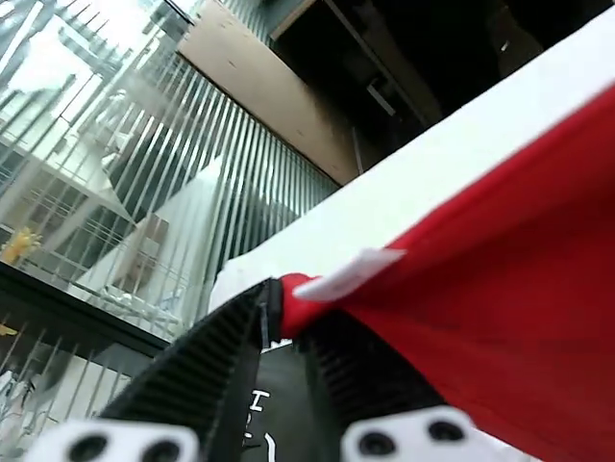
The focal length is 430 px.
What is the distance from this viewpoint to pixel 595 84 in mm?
451

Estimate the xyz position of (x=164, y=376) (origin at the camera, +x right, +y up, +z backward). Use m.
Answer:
(-0.030, -0.030, -0.091)

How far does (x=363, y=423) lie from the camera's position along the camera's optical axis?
0.078 m

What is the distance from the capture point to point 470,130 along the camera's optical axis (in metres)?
0.546

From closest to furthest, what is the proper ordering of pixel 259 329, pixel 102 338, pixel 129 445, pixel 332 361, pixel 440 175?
pixel 129 445 → pixel 332 361 → pixel 259 329 → pixel 440 175 → pixel 102 338

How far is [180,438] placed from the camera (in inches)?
2.89

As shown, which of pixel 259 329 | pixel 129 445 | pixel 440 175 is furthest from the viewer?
pixel 440 175

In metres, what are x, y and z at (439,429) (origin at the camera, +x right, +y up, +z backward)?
(0.024, -0.035, -0.078)

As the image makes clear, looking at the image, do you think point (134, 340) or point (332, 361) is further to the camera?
point (134, 340)

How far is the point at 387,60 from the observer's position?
4.662 ft

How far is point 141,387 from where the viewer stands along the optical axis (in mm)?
88

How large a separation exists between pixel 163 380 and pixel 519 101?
0.542m

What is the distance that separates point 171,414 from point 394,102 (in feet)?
6.364

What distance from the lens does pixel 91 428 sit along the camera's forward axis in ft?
0.243

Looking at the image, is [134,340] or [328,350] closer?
[328,350]

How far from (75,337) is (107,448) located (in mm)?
661

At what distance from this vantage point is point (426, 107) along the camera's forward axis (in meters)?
1.524

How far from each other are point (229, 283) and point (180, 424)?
690 millimetres

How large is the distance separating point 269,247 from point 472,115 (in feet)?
1.213

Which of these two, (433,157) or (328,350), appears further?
(433,157)

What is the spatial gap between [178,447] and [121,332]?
650 millimetres

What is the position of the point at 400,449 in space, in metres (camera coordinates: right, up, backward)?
(0.015, -0.036, -0.072)

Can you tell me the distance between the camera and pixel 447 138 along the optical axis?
0.569m
